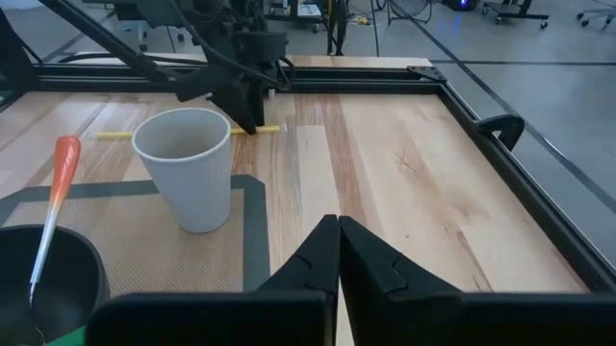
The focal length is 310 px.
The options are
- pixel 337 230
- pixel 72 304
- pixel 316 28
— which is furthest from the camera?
pixel 316 28

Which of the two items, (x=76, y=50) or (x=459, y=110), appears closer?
(x=459, y=110)

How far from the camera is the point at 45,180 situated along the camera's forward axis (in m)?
0.365

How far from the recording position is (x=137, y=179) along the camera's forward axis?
37.4 centimetres

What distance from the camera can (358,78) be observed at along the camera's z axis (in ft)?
1.946

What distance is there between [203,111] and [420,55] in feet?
9.914

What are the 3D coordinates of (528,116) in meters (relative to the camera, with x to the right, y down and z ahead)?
(1.540, -0.401, 2.165)

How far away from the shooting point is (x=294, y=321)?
3.6cm

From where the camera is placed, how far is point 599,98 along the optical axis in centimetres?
239.4

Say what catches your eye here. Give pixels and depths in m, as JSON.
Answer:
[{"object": "white cup", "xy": [188, 178], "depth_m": 0.257}]

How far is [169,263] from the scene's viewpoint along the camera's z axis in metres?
0.292

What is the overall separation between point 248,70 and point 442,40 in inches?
134.05

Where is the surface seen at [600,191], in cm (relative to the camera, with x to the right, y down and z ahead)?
(153.0, 9.3, 162.4)

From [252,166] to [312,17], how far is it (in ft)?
10.824

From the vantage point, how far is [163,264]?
0.291 m

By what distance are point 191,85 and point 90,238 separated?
19.6cm

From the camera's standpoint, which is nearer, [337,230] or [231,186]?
[337,230]

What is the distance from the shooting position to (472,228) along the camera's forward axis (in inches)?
13.31
